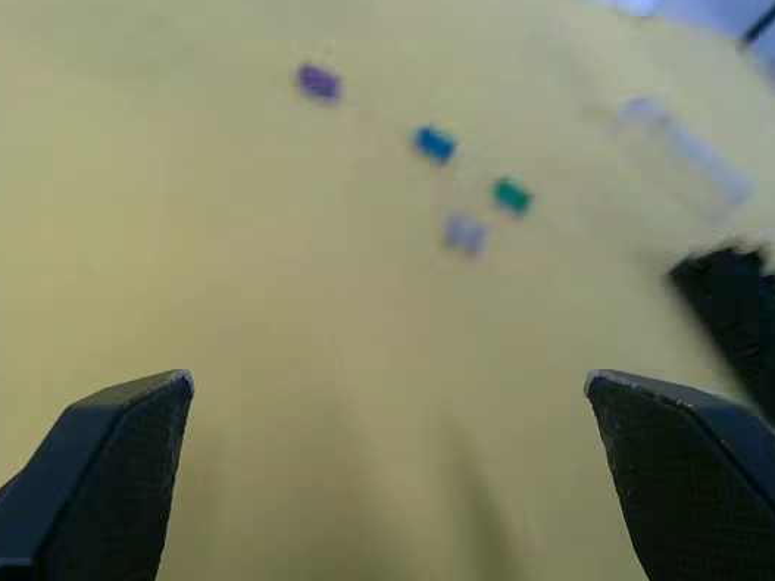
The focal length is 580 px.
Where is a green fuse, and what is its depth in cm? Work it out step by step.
Location: (513, 194)
Edges: (496, 186), (530, 207)
Size in pixels = sqrt((530 - 496)**2 + (207 - 186)**2) = 40 px
Real size ~ 1.9 cm
Depth = focal length * real size / size in pixels = 580 * 1.9 / 40 = 27.6 cm
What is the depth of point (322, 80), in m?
0.267
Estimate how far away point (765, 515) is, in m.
0.061
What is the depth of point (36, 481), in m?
0.063
